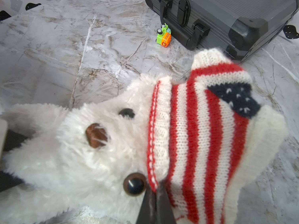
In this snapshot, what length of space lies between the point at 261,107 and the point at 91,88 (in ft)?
0.99

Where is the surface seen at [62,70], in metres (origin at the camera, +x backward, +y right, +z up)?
(-0.327, -0.204, 0.092)

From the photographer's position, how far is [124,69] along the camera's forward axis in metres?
0.32

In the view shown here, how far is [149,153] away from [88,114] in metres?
0.06

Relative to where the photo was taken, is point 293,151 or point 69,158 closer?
point 69,158

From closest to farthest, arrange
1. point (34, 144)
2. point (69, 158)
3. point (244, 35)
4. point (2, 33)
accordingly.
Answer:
1. point (69, 158)
2. point (34, 144)
3. point (244, 35)
4. point (2, 33)

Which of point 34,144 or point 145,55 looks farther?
point 145,55

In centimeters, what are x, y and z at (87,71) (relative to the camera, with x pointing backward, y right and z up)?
(-32.4, -14.5, 8.9)

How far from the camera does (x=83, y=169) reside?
0.10 metres

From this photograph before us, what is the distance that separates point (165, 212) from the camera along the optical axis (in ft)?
0.22

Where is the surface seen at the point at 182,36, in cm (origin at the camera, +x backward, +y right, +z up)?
(-33.5, 8.4, 17.9)

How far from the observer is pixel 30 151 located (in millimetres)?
120

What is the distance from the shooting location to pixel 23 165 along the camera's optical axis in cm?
11.6

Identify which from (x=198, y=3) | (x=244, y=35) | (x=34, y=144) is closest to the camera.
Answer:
(x=34, y=144)

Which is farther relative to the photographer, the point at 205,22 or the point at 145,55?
the point at 145,55

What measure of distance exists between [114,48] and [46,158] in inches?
11.82

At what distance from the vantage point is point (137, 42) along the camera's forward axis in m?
0.36

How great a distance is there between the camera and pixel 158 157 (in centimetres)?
9.0

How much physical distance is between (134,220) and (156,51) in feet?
1.08

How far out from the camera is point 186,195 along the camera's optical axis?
0.09 metres

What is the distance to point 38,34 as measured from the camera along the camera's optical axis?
0.38 metres

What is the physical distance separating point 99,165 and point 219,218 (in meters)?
0.10
